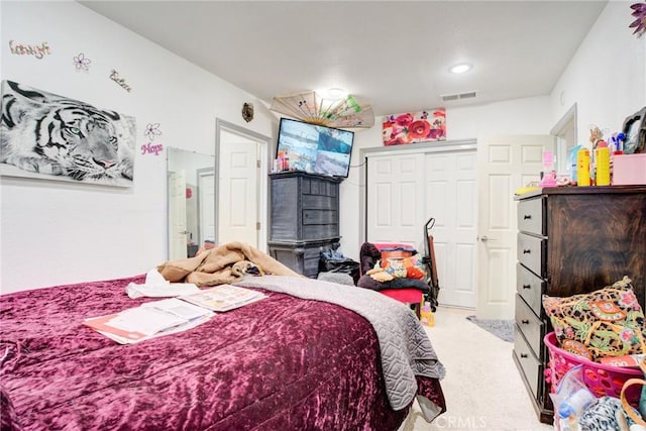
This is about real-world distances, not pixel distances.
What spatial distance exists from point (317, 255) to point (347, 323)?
262 centimetres

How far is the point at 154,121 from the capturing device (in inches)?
97.6

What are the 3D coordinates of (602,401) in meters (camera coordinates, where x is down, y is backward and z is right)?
(0.69, -1.19, 1.04)

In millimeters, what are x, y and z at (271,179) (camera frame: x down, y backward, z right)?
(-432, -3777, -617)

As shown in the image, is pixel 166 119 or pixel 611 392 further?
pixel 166 119

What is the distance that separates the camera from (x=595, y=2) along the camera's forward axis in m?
1.96

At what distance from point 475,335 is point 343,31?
2891 millimetres

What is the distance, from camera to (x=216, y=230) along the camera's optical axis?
3.11 m

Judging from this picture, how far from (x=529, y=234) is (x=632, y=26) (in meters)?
1.13

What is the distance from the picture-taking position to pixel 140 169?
2373mm

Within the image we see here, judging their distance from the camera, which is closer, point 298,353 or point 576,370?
point 298,353

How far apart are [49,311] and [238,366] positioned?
3.45ft

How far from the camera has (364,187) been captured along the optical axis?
446 cm

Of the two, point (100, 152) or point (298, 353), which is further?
point (100, 152)

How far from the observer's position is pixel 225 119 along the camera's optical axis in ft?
10.4

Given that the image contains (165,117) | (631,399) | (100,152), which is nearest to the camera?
(631,399)

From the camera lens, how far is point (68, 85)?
6.41 ft

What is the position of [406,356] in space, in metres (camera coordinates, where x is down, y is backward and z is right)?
(0.62, -1.39, 0.36)

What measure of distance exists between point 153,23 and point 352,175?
2.87 meters

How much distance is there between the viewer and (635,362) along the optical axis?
4.14 ft

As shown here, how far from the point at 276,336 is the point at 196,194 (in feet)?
7.10

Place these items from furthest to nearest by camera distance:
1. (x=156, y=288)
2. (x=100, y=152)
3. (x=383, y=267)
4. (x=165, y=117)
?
(x=383, y=267), (x=165, y=117), (x=100, y=152), (x=156, y=288)

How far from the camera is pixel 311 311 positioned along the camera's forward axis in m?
1.25
